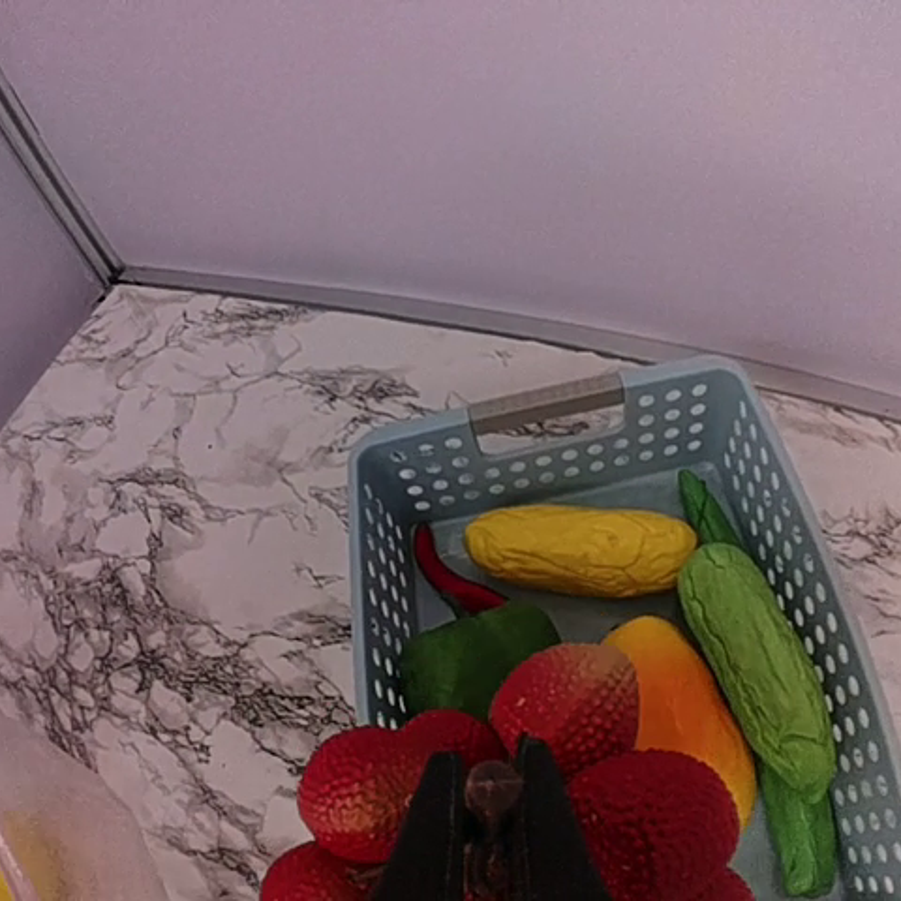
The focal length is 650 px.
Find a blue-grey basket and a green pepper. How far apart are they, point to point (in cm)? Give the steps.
Blue-grey basket: at (695, 413), depth ~ 33.7 cm
Green pepper: at (457, 665), depth ~ 25.8 cm
Difference across the image ~ 16.8 cm
Depth difference = 33.7 - 25.8 = 7.9 cm
Distance = sqrt(difference across the image**2 + depth difference**2) = sqrt(16.8**2 + 7.9**2) = 18.6 cm
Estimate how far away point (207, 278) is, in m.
0.619
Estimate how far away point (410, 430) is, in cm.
33.0
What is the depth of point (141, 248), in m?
0.658
